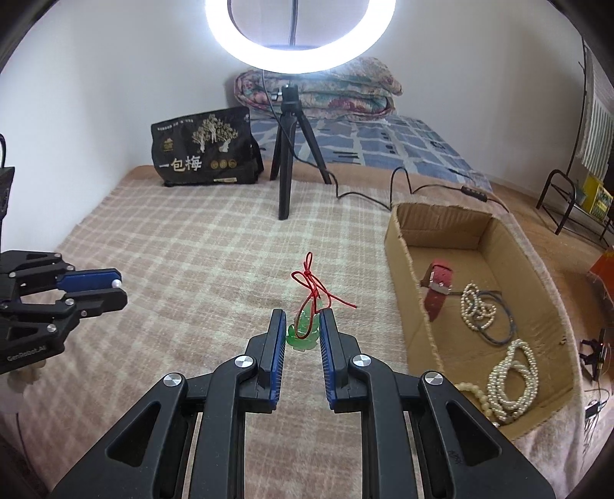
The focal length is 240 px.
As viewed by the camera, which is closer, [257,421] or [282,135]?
[257,421]

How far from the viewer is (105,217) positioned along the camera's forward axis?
366 mm

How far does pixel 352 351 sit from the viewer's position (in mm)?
85

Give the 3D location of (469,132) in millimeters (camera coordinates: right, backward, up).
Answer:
(1114, -1115, 817)

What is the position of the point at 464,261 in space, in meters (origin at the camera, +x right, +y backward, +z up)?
(0.214, -0.259, -0.008)

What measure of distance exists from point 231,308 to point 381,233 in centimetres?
21.5

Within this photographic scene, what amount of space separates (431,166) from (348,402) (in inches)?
25.30

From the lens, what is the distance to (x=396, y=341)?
0.195 m

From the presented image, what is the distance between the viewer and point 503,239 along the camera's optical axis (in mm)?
223

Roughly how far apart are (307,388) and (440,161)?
0.730 meters

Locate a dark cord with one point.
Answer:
(503, 329)

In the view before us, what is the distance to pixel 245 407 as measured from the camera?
66 millimetres

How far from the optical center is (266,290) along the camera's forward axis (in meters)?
0.244

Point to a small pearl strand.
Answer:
(476,304)

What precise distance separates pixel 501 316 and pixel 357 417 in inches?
7.99

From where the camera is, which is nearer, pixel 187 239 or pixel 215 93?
pixel 187 239

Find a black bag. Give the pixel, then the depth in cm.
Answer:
(205,147), 38.6 cm

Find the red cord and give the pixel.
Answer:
(313, 286)

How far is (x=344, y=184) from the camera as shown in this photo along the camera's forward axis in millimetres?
413

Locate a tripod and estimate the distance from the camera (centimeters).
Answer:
(286, 153), 31.9 centimeters

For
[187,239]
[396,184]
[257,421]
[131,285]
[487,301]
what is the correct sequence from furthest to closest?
1. [396,184]
2. [187,239]
3. [131,285]
4. [487,301]
5. [257,421]

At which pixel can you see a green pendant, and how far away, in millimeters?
[302, 329], 117 millimeters

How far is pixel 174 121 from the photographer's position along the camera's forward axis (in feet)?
1.184
